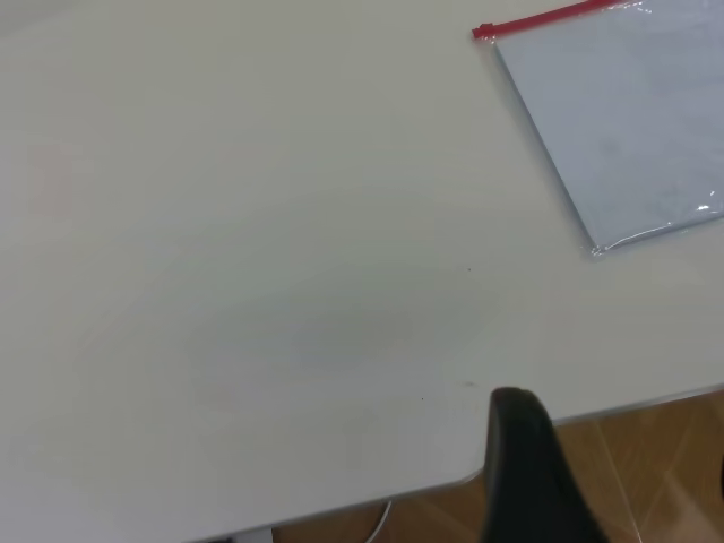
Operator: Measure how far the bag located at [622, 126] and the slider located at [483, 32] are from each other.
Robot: 14.9 cm
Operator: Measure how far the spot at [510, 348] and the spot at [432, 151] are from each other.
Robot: 17.7 cm
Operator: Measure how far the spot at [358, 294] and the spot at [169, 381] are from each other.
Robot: 14.6 cm
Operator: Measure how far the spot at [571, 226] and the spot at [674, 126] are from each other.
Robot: 12.3 cm
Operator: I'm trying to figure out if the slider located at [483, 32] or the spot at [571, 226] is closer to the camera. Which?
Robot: The spot at [571, 226]
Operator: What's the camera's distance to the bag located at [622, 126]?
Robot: 55.9 cm
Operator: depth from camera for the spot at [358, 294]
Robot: 50.9 cm
